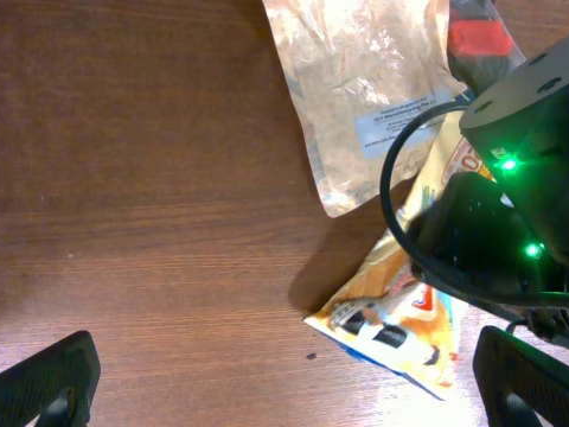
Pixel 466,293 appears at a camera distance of 7.7 inches.
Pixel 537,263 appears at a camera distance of 6.7 inches.
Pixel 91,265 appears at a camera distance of 11.5 inches.
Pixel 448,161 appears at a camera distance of 10.9 inches.
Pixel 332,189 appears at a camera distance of 11.6 inches.
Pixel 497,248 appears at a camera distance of 7.8 inches.
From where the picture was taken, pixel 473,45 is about 11.6 inches away.
